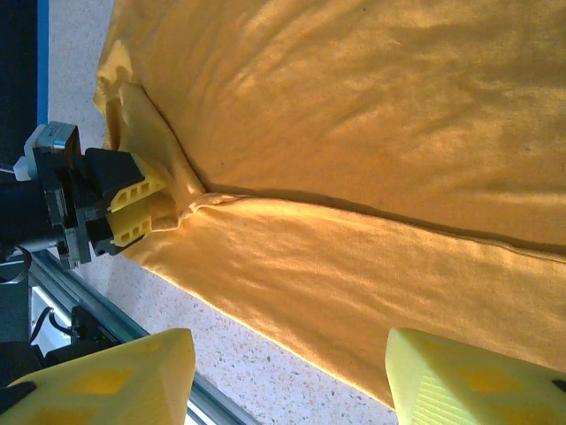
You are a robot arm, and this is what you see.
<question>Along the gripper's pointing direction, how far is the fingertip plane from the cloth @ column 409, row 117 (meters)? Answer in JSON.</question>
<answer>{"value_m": 0.141}</answer>
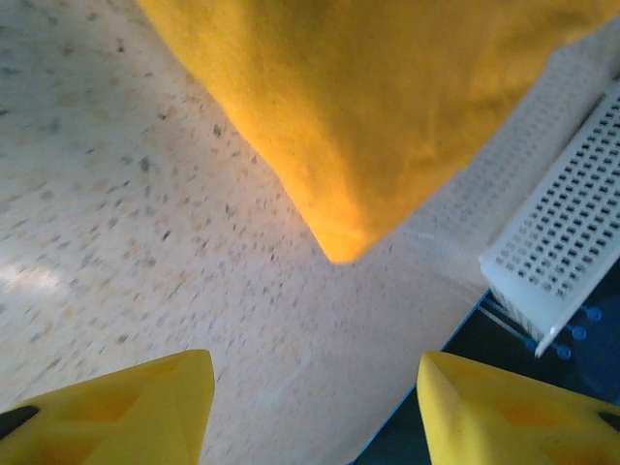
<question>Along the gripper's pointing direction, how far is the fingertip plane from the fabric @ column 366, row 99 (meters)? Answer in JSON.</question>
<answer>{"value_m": 0.060}</answer>
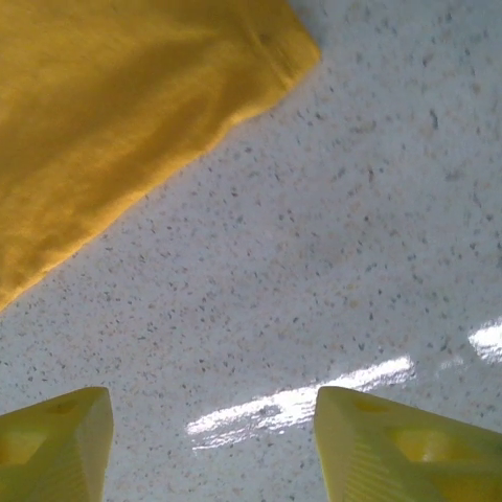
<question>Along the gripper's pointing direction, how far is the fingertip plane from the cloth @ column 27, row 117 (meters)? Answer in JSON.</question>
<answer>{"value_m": 0.164}</answer>
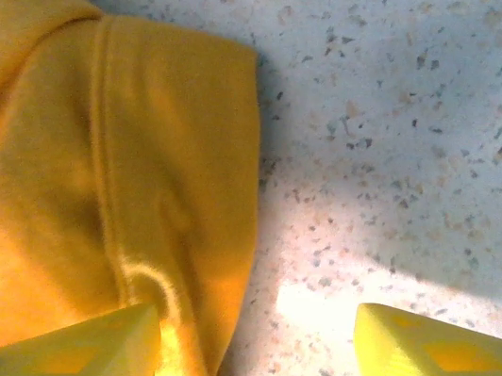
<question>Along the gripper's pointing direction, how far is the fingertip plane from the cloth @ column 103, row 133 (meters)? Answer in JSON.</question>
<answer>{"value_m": 0.016}</answer>
